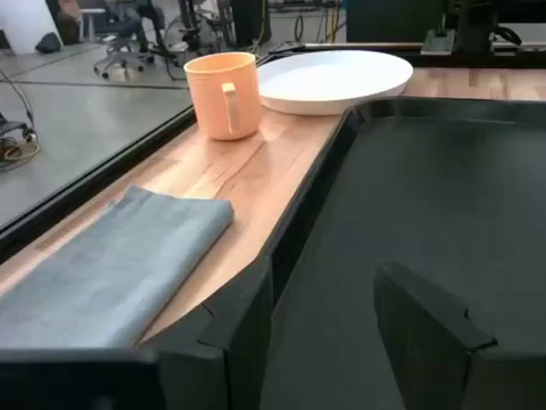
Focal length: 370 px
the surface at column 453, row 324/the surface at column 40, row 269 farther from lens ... the surface at column 40, row 269
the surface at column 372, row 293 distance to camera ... 23.1 cm
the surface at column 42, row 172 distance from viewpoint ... 256.2 cm
